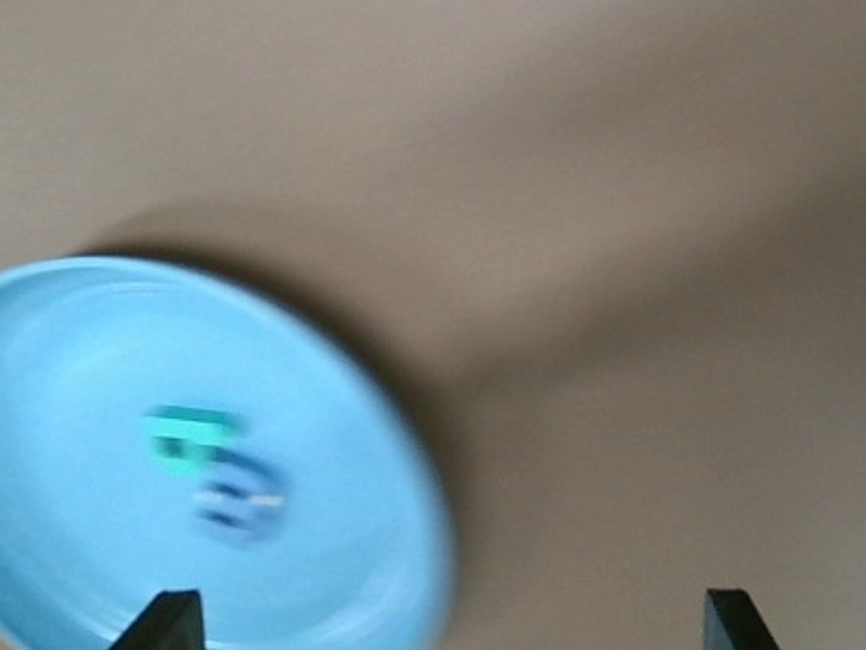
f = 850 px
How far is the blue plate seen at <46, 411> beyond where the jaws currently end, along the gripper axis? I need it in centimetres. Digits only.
14.1

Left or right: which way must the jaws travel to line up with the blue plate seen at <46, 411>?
left

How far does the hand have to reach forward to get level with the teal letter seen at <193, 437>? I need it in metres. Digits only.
0.130

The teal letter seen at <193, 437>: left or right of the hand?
left

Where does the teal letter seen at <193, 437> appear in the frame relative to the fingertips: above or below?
above

